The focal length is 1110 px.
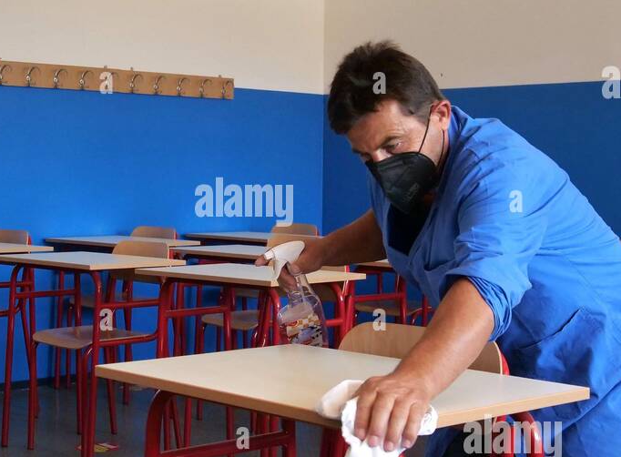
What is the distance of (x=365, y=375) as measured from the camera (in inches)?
78.4

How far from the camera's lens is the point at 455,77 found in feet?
22.8

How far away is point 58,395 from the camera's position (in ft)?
18.7

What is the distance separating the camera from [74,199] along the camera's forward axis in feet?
20.4

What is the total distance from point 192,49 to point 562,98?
2.22 metres

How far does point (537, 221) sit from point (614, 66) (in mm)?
4726

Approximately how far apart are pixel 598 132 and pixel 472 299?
4.94 m

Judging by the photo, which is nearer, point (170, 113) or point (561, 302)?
point (561, 302)

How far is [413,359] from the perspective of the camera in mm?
1567

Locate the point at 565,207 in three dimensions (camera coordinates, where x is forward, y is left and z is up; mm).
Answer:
(1882, -424, 36)

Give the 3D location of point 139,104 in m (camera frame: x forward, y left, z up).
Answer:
(6.51, 1.01, 0.74)

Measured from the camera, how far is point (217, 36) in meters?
6.95

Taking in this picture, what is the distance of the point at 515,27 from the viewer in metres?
6.65

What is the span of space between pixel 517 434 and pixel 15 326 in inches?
173

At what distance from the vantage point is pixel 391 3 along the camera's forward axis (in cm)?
724

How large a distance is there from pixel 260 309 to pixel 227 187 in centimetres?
290

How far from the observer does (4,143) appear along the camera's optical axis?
586 cm

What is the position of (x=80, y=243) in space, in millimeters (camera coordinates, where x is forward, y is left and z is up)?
(5870, 1231, -80)

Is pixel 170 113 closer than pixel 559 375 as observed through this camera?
No

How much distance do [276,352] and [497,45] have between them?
4807 millimetres

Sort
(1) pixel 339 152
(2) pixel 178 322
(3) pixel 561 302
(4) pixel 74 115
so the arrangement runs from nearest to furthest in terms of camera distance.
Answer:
(3) pixel 561 302, (2) pixel 178 322, (4) pixel 74 115, (1) pixel 339 152

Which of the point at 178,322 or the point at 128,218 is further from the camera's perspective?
the point at 128,218

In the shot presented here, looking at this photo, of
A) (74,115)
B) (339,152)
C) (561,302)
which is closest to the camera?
(561,302)
